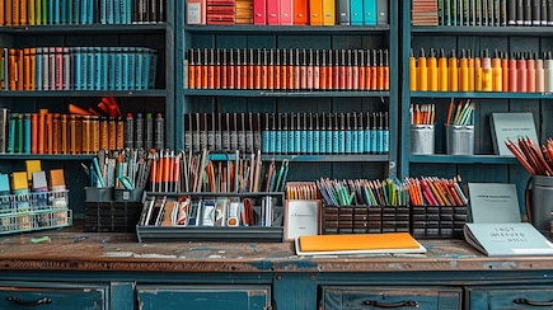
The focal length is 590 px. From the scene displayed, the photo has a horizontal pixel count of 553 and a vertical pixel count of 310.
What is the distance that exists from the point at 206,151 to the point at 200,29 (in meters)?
0.62

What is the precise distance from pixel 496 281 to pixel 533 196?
1.85ft

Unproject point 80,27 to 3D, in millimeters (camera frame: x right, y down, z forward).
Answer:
(-896, -586, 2725)

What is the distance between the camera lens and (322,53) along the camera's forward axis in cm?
270

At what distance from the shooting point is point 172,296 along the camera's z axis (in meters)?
1.97

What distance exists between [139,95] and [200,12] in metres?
0.47

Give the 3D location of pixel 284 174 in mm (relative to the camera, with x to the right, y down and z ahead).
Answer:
(32, 80, 2397)

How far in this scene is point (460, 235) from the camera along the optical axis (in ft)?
7.33

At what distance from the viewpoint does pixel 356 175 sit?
2952 millimetres

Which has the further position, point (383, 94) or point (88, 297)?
point (383, 94)

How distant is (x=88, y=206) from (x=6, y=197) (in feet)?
1.01

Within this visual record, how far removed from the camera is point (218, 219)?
2.22 meters

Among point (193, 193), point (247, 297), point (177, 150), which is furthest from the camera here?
point (177, 150)

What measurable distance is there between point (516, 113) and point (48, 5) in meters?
2.29

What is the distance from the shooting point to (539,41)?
286 centimetres

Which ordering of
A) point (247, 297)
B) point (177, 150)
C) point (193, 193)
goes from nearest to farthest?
point (247, 297) → point (193, 193) → point (177, 150)

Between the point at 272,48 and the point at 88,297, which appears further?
the point at 272,48

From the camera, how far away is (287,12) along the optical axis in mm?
2699

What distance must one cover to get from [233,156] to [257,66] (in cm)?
43

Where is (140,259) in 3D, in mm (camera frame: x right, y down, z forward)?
(-447, 345, 1974)

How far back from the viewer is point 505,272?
1.95 metres

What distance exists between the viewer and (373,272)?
6.45ft

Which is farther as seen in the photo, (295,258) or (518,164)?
(518,164)
